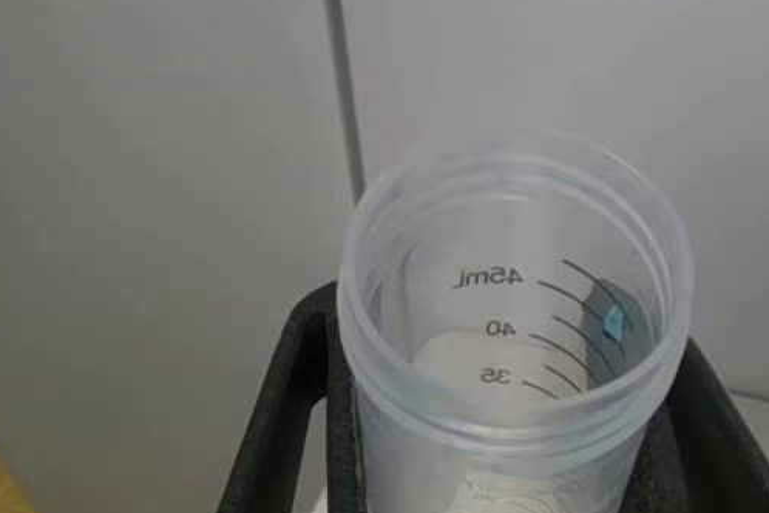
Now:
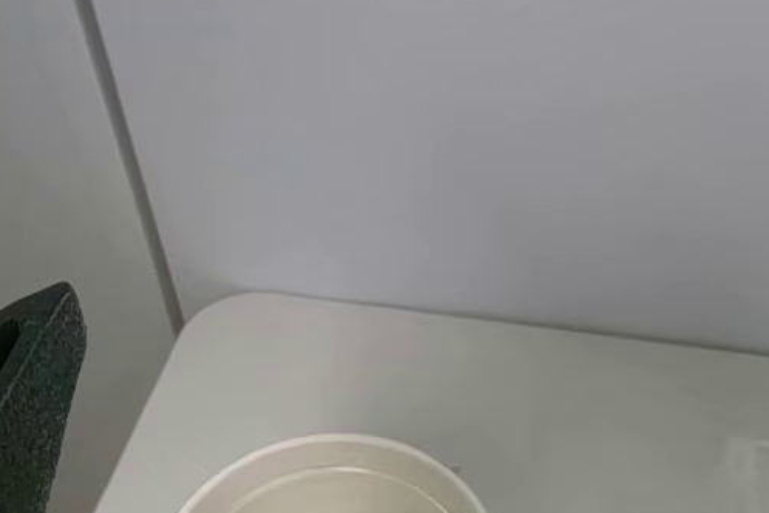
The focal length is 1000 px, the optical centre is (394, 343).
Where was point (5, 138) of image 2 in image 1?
[253, 175]
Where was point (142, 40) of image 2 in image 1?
[394, 105]
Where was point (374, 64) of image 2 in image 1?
[608, 145]
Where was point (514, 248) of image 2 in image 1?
[719, 320]
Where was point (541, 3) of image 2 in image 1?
out of view
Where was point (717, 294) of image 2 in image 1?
out of view
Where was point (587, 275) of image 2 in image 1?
out of view
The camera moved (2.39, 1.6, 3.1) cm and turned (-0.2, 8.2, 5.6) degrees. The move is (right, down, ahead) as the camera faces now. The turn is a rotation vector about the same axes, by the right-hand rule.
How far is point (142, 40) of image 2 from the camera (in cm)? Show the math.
Match in image 1: (394, 105)
Lens distortion: small
Without the rotation = (394, 105) rotated by (0.2, -8.2, -5.6) degrees = (226, 107)
Shift in x = 226 − 142 = 84 px
Pixels from centre = 226 − 394 = -168 px
Depth = (focal length × move right − pixels from centre × move ahead) ÷ shift = (1000 × 2.39 − (-168) × 3.1) ÷ 84 = (2390 − (-520.8)) ÷ 84 = 2910.8 ÷ 84 = 34.7 cm
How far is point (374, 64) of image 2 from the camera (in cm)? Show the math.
Match in image 1: (608, 145)
Lens distortion: small
Without the rotation = (608, 145) rotated by (0.2, -8.2, -5.6) degrees = (442, 132)
Shift in x = 442 − 374 = 68 px
Pixels from centre = 442 − 394 = 48 px
Depth = (focal length × move right − pixels from centre × move ahead) ÷ shift = (1000 × 2.39 − 48 × 3.1) ÷ 68 = (2390 − 148.8) ÷ 68 = 2241.2 ÷ 68 = 33.0 cm
